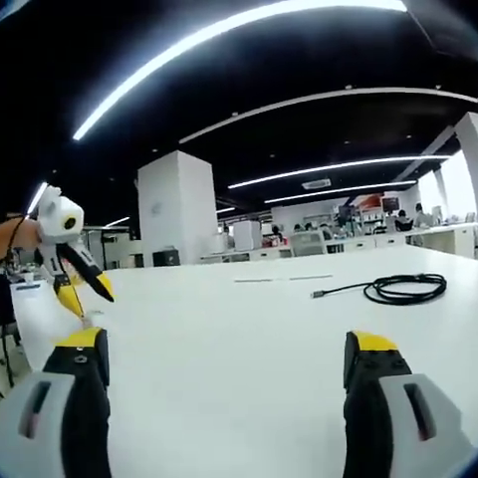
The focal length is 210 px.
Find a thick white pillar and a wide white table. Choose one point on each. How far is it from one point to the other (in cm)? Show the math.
Thick white pillar: pixel (176, 209), depth ≈ 349.6 cm
Wide white table: pixel (224, 349), depth ≈ 22.3 cm
Offset across the image ≈ 108.4 cm
Depth offset = 349.6 − 22.3 = 327.3 cm
Distance = √(offset across the image² + depth offset²) = √(108.4² + 327.3²) = 344.8 cm
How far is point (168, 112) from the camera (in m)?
2.532
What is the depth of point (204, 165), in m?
4.192
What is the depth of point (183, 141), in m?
3.377
